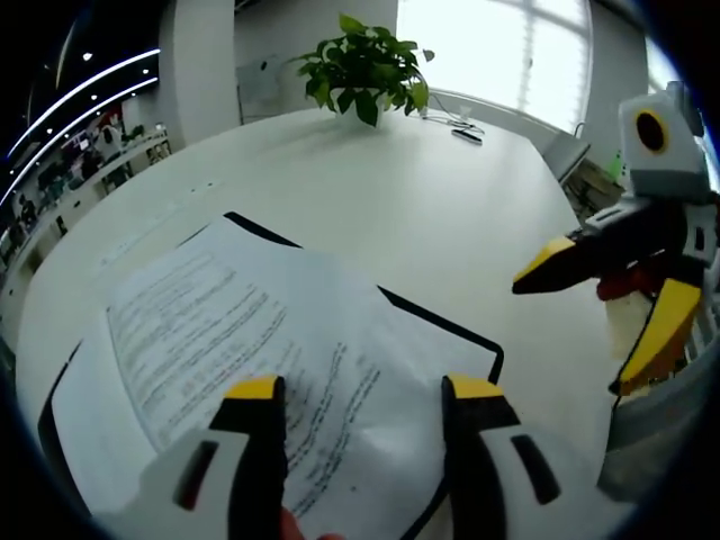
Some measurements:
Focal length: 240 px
Operator: Going by depth from the camera, is point <482, 201> the nearer one relative to the printed page at <225, 326>? Answer yes or no.
Robot: No
Operator: Say how far the printed page at <225, 326> is from point <387, 244>. A rough figure will do.
Robot: Roughly 16 centimeters
Operator: Quick one: point <233, 399> nearer the lens than point <312, 124>? Answer yes or no.
Robot: Yes
Operator: From the camera, how far is point <279, 332>? A rough figure will do.
Robot: Roughly 14 centimeters
Operator: Say how much deeper point <405, 125> sits than point <387, 244>. A rough figure will do.
Robot: Roughly 47 centimeters
